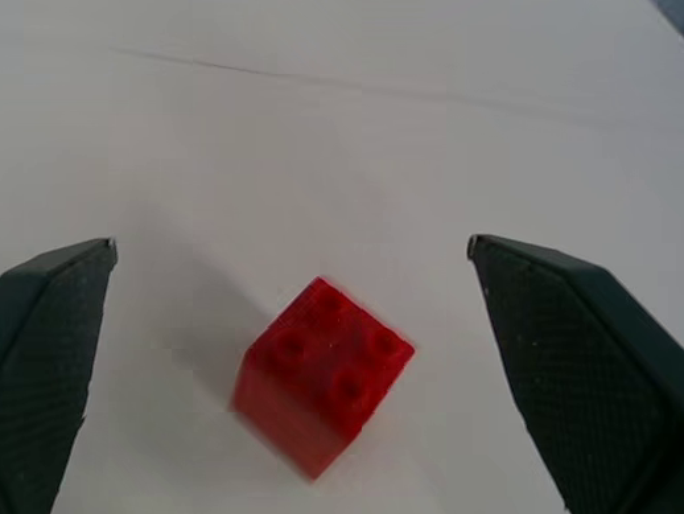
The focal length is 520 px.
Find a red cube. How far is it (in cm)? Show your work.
Location: (324, 374)
Endpoints: (267, 329), (369, 419)
Apparent span = √((369 - 267)² + (419 - 329)²) = 136 px
True span ≈ 3.2 cm
Distance = focal length × true span / apparent span = 520 × 3.2 / 136 = 12.2 cm
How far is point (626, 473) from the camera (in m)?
0.062
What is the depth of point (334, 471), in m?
0.144
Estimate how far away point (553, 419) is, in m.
0.075
